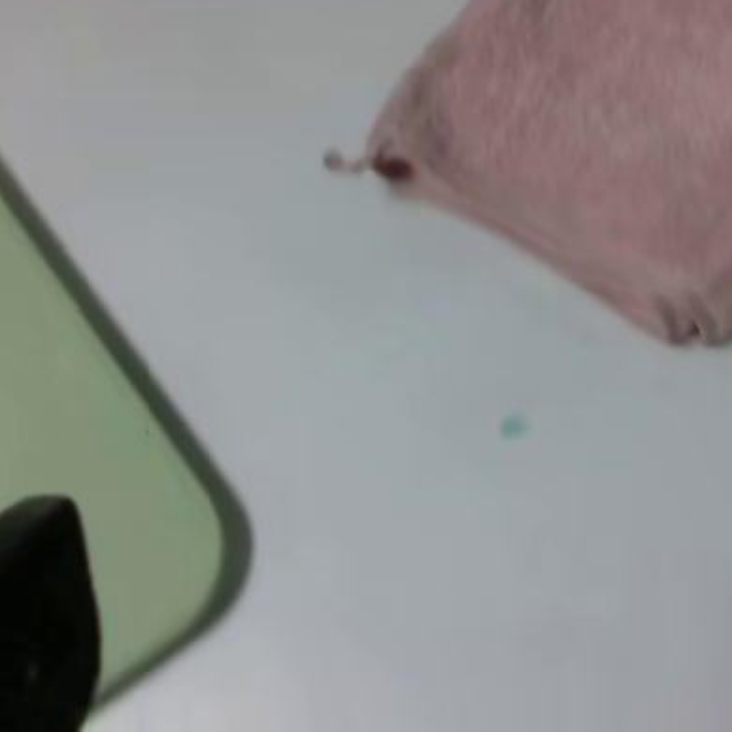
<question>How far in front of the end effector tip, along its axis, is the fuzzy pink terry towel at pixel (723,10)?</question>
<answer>Something like 329 mm.</answer>
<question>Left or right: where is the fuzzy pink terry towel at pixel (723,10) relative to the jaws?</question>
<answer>Confirmed: right.</answer>
